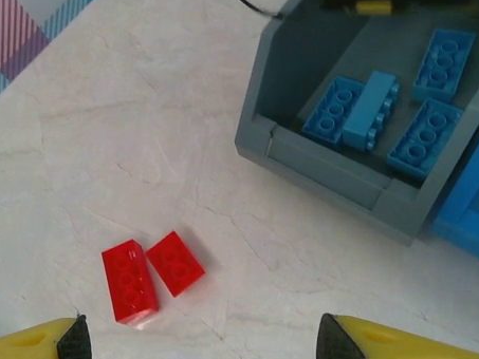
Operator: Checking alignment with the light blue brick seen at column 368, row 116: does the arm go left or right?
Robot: right
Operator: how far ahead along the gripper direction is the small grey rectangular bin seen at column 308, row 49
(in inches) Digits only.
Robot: 11.4
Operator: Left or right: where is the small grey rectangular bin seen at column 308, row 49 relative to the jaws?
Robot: right
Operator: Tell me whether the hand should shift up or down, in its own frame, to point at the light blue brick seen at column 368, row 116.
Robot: down
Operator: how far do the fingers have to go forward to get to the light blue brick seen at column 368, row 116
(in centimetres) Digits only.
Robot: 25.5
